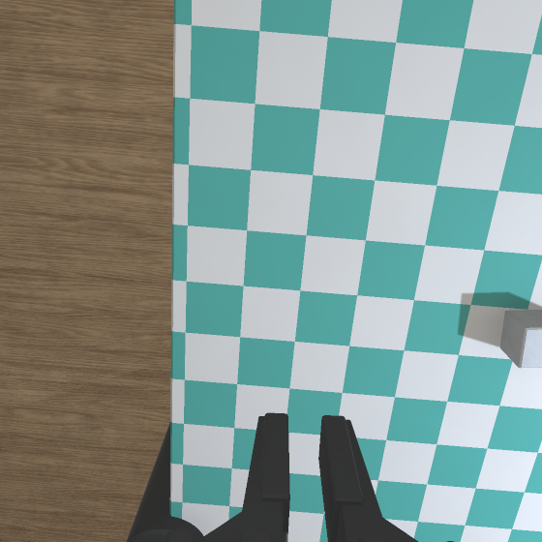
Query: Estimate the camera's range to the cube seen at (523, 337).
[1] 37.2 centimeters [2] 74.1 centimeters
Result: 1
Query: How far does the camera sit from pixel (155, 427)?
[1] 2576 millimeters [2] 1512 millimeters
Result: 2
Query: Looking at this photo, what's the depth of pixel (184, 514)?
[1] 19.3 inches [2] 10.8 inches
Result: 1
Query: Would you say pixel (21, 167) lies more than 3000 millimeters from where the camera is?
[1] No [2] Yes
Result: 1
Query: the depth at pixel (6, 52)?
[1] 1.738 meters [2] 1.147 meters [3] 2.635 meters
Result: 2
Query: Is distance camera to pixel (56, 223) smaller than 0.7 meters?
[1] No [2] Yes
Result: 1
